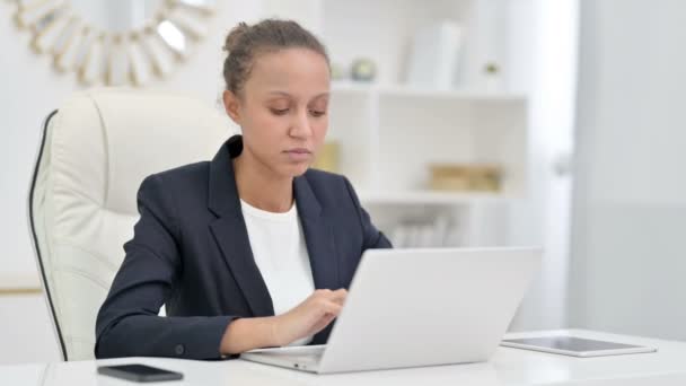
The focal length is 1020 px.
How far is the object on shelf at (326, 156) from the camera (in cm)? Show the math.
Edge pixels: (329, 140), (329, 171)
True span ≈ 11.8 cm
Apparent span = 171 − 140 = 31 px
Depth = focal length × true span ÷ apparent span = 1020 × 11.8 ÷ 31 = 388.3 cm
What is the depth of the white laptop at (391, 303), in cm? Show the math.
Edge pixels: (241, 354), (505, 333)
True span ≈ 31.0 cm
Apparent span = √((505 − 241)² + (354 − 333)²) = 265 px
Depth = focal length × true span ÷ apparent span = 1020 × 31.0 ÷ 265 = 119.3 cm
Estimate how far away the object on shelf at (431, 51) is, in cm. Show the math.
Edge pixels: (437, 23), (436, 89)
True span ≈ 26.0 cm
Apparent span = √((437 − 436)² + (89 − 23)²) = 66 px
Depth = focal length × true span ÷ apparent span = 1020 × 26.0 ÷ 66 = 401.8 cm
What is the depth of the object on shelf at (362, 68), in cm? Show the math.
Edge pixels: (350, 69), (376, 69)
True span ≈ 10.0 cm
Apparent span = 376 − 350 = 26 px
Depth = focal length × true span ÷ apparent span = 1020 × 10.0 ÷ 26 = 392.3 cm
